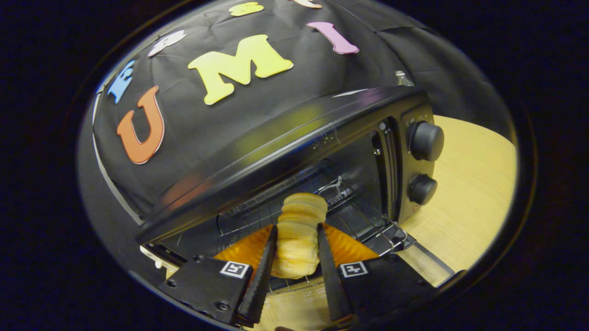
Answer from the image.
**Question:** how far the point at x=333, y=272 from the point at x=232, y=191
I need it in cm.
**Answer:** 7.4 centimeters

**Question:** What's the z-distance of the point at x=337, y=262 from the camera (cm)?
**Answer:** 7.4 centimeters

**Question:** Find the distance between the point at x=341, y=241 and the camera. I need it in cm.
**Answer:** 9.9 centimeters

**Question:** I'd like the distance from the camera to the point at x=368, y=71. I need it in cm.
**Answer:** 45.2 centimeters

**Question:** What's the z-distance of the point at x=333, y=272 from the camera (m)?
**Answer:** 0.064 meters

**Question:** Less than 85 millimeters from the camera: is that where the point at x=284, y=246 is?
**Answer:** no

